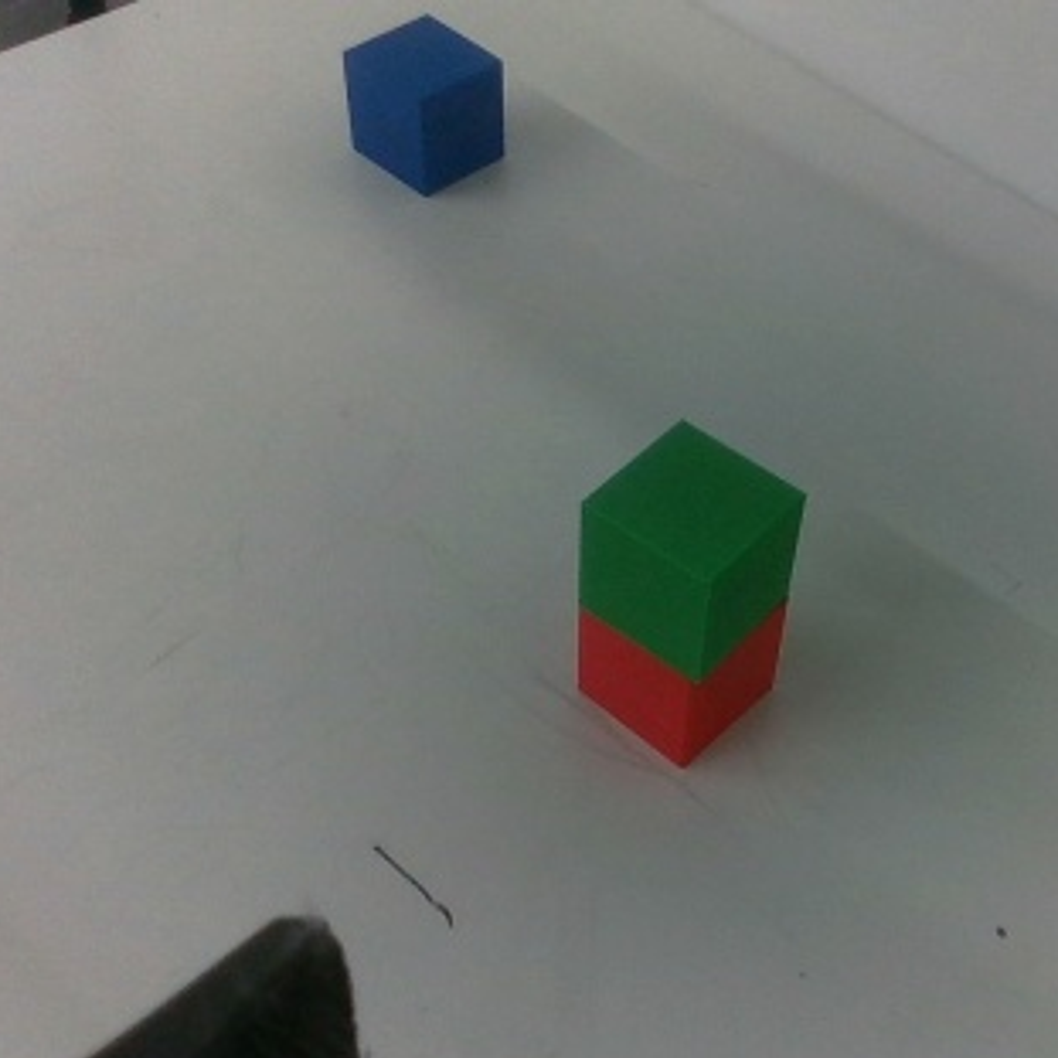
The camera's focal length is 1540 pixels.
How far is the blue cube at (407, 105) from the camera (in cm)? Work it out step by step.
Actual size ≈ 6.8 cm
Opposite edges: (348, 105), (501, 105)
Size in the image = 501 - 348 = 153 px
Depth = focal length · actual size / size in the image = 1540 · 6.8 / 153 = 68.4 cm
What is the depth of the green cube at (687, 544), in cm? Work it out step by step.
Actual size ≈ 6.6 cm
Opposite edges: (628, 633), (744, 461)
Size in the image = √((744 - 628)² + (633 - 461)²) = 207 px
Depth = focal length · actual size / size in the image = 1540 · 6.6 / 207 = 49.1 cm
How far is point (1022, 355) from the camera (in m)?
0.669
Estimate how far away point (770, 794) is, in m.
0.526
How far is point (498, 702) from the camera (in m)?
0.536
